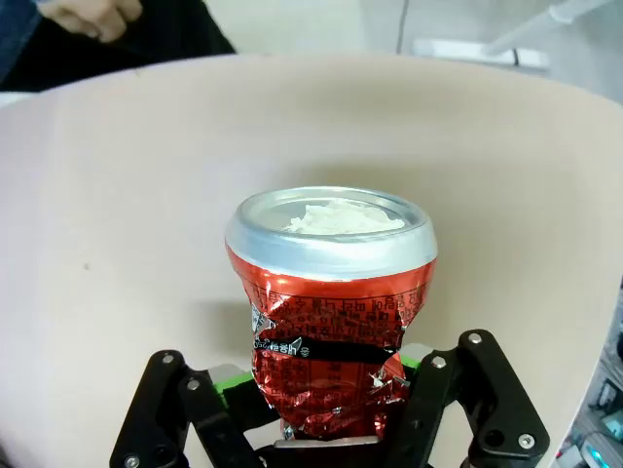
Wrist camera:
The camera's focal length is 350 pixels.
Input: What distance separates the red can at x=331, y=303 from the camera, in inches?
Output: 3.6 in
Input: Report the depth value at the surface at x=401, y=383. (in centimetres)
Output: 9.5 cm
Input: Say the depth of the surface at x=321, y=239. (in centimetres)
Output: 9.0 cm
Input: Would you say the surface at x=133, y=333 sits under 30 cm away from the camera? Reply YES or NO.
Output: YES
